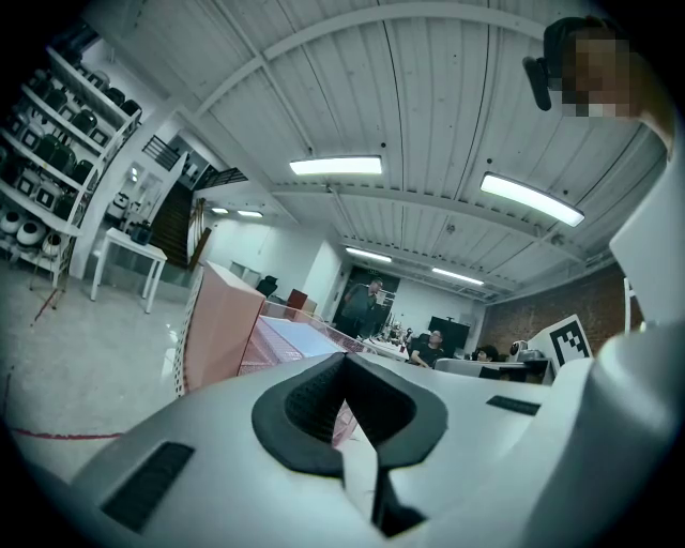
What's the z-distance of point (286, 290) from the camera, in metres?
around 3.663 metres
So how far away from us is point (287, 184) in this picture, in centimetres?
around 294.4 centimetres
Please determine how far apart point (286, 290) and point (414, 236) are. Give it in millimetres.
around 3097 millimetres
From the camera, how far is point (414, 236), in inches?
around 123.3 inches
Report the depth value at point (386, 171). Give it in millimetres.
around 1908 millimetres
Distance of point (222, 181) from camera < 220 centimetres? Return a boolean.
false
